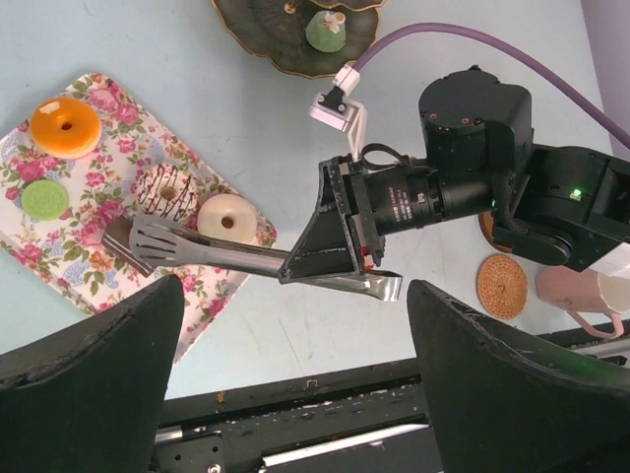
### Suppose a pointer is wrongly resting on the orange doughnut at (64, 122) instead of the white doughnut at (226, 217). To fix it, should it slide left or right in the picture?
right

### If you spun the picture half a turn, which of the white doughnut at (226, 217) or the orange doughnut at (64, 122) would sit lower in the frame?
the orange doughnut

### Suppose a light puff of air blows the white doughnut at (226, 217) slightly toward the camera's right. Do the white doughnut at (226, 217) and the orange doughnut at (64, 122) end up further apart or closer together?
further apart

### Which side of the floral-print tray at (56, 246) do I nudge, left or right, so it ends up farther from the middle of the image?
right

### If the photo is revealed on screen with an upward wipe, which of the orange doughnut at (64, 122) or the white doughnut at (226, 217) shows up first?
the white doughnut

